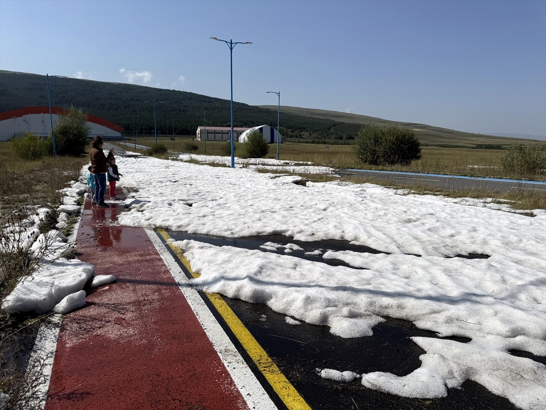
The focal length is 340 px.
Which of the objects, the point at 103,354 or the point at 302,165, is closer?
the point at 103,354

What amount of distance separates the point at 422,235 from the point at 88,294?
5906 millimetres

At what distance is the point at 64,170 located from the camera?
71.0 feet

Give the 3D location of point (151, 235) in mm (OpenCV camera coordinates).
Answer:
(-2464, 612, 6941)

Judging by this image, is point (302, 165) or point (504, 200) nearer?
point (504, 200)

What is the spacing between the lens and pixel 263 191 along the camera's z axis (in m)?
12.9

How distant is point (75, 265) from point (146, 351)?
248 cm

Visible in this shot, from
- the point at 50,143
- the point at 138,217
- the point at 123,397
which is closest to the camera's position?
the point at 123,397

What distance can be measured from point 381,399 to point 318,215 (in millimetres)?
6291

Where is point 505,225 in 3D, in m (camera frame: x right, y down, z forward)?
(5.23, 0.47, 7.72)

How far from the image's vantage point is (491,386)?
102 inches

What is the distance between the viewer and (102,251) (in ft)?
19.2

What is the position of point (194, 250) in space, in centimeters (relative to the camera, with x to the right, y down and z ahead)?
(-131, 77, 576)

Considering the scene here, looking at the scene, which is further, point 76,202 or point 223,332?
point 76,202

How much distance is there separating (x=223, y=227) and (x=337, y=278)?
3507mm

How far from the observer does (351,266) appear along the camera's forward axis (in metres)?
5.27

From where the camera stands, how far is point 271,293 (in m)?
4.10

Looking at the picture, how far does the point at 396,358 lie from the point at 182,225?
5634 mm

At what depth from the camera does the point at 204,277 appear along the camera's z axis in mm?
4609

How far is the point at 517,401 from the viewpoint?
2.44 metres

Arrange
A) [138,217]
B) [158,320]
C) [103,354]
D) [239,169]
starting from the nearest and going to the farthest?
[103,354]
[158,320]
[138,217]
[239,169]

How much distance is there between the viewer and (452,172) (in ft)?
71.8

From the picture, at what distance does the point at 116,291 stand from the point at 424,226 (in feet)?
20.7
